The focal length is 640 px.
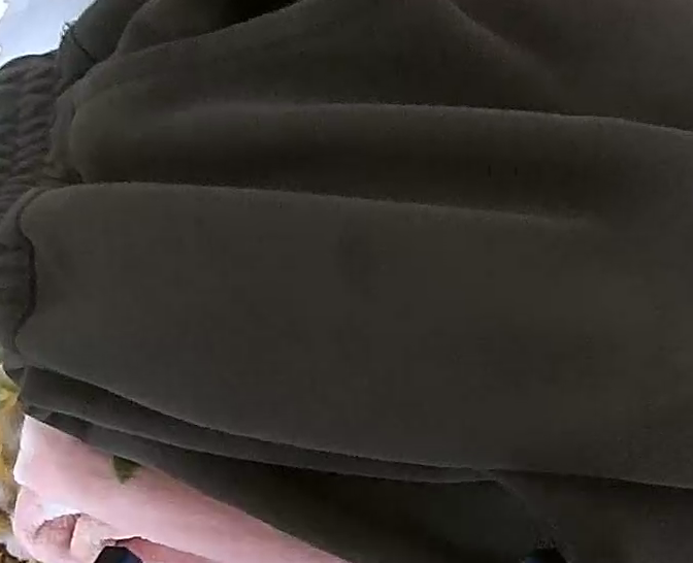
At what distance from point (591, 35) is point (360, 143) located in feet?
0.185

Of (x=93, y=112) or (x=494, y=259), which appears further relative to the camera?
(x=93, y=112)

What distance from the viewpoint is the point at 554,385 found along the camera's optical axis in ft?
0.344

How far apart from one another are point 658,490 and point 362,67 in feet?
0.338

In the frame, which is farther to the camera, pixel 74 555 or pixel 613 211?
pixel 74 555

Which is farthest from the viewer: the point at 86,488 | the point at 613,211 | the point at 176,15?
the point at 86,488

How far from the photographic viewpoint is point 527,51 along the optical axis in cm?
12.7

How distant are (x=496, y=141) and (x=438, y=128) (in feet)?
0.038

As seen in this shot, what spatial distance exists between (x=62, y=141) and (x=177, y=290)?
67mm

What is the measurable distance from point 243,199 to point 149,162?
32 millimetres

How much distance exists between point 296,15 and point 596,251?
8.2cm

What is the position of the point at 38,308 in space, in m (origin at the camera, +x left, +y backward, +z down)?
(0.079, -0.150, 0.005)

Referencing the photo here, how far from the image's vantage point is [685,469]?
96mm

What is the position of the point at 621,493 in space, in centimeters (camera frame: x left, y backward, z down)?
(-5.0, -10.3, 3.7)

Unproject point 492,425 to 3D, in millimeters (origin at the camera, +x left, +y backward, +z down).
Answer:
(-26, -108, 25)

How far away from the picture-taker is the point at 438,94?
5.08 inches

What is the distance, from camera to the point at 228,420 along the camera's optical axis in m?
0.127

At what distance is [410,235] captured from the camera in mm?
117

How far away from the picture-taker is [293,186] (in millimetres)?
134

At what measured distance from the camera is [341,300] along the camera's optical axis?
11.9cm

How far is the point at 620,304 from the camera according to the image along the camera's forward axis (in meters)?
0.104

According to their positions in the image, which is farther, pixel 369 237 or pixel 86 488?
pixel 86 488

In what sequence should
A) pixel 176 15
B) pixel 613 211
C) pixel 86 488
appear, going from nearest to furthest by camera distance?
pixel 613 211 < pixel 176 15 < pixel 86 488
